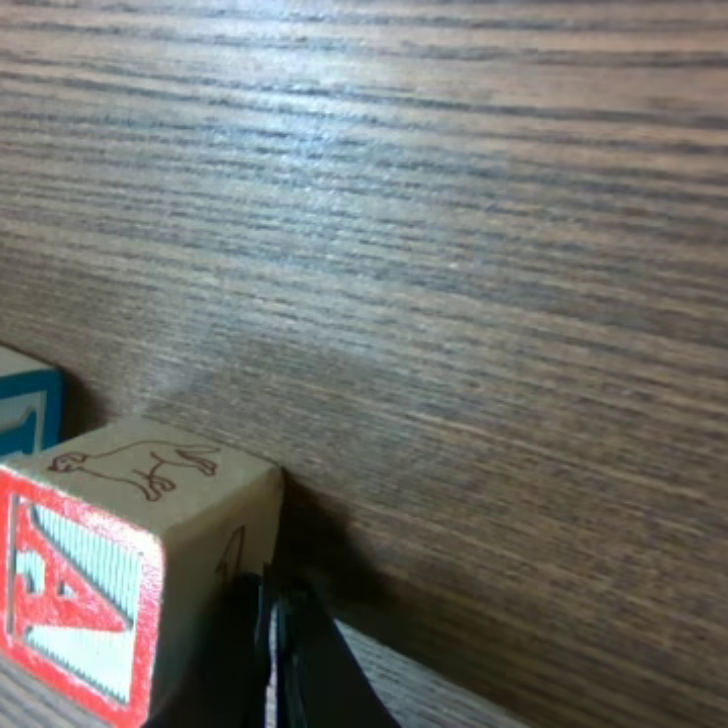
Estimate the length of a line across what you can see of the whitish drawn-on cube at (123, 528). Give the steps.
Physical size ≈ 4.0 cm
Endpoints: (29, 671), (187, 433)
Apparent size = √((187 - 29)² + (671 - 433)²) = 286 px
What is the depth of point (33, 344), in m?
0.125
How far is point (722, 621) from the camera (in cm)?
7.6
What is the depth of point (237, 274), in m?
0.101
